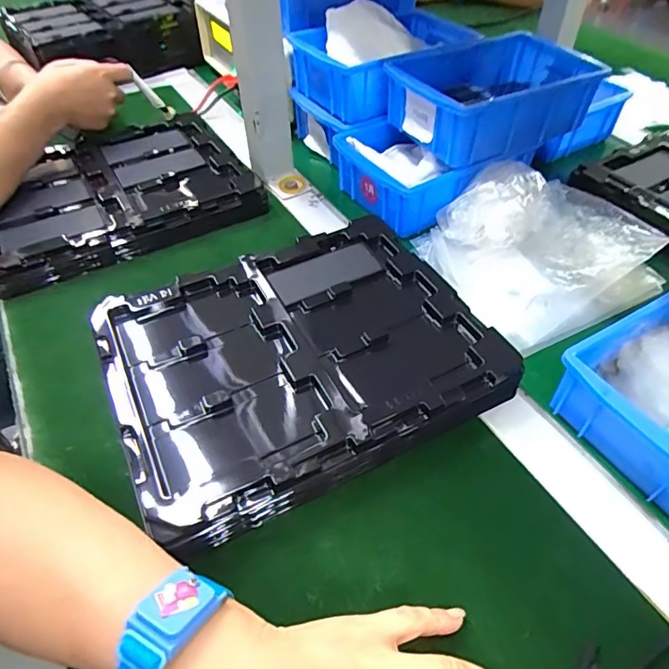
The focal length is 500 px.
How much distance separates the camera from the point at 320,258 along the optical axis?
0.456 m

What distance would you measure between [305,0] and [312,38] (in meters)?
0.067

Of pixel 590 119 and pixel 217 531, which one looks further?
pixel 590 119

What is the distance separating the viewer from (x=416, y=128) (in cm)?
52.3

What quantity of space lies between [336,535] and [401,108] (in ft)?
1.406

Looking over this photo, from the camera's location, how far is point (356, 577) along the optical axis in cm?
30.6

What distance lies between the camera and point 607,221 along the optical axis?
507 millimetres

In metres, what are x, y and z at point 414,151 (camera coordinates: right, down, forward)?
(0.092, -0.211, 0.578)

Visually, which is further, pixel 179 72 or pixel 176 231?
pixel 179 72

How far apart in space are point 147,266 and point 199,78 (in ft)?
1.607

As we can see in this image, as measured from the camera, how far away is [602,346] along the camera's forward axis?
14.34 inches

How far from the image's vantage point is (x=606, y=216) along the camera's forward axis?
0.510 metres

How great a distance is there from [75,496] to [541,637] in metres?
0.279

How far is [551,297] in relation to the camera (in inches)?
17.91

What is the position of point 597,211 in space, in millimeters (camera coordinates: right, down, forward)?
(272, -128, 517)

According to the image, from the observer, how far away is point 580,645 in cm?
27.8

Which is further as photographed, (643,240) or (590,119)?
(590,119)

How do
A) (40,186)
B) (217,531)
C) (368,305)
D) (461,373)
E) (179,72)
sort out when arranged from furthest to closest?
(179,72) → (40,186) → (368,305) → (461,373) → (217,531)

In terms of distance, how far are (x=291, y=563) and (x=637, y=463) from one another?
0.772ft

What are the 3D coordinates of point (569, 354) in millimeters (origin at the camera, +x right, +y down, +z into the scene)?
(161, 14, 340)

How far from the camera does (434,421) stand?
0.349 m

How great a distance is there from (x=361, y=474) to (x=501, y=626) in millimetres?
121

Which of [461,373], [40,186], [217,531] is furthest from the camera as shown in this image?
[40,186]
